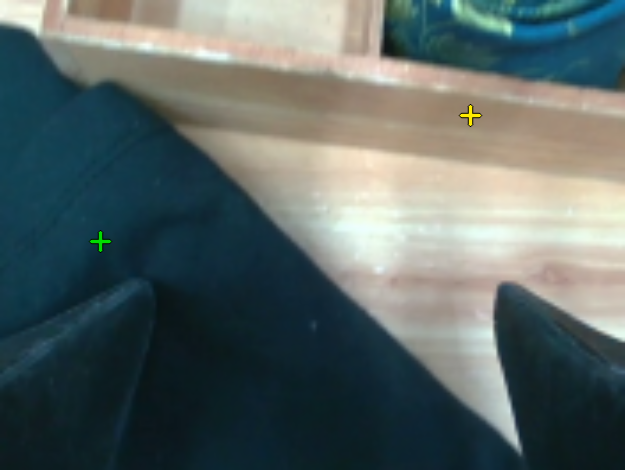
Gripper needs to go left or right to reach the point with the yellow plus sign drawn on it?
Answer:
right
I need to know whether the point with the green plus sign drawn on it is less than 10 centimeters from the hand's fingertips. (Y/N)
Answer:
Y
